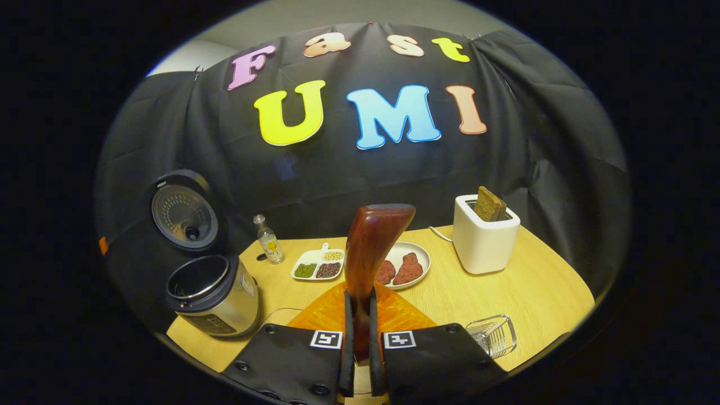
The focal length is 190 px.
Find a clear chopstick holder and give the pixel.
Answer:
(495,334)

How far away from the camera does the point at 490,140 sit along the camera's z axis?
0.69 metres

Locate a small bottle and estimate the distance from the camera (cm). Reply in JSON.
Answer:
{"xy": [269, 246], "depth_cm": 52.5}

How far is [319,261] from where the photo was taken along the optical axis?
53.1 cm

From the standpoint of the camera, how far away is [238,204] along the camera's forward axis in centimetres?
72.7

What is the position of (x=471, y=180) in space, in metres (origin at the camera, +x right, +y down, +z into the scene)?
(0.542, -0.142, 0.756)

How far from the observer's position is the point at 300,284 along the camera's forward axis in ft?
1.46

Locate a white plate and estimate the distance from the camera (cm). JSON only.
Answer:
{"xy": [421, 256], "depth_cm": 47.8}

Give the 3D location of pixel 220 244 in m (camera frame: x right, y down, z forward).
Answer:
(-0.347, 0.108, 0.336)

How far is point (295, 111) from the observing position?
25.00 inches

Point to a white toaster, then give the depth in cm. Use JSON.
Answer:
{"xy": [484, 239], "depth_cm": 31.9}

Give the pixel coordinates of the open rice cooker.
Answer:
(211, 292)

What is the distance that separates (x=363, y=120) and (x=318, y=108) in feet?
0.66

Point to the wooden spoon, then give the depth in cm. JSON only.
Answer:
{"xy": [371, 248], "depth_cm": 8.8}

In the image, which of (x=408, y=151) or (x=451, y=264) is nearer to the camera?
(x=451, y=264)

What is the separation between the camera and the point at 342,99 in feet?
2.09

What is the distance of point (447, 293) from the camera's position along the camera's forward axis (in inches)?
13.22

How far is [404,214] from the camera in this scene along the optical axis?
0.289 feet

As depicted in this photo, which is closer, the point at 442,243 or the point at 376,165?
the point at 442,243

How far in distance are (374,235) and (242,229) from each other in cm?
92.4

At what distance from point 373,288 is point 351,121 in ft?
2.37

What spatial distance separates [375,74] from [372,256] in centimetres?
87.6

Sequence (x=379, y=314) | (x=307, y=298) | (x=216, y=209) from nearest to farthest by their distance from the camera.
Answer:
(x=379, y=314), (x=216, y=209), (x=307, y=298)
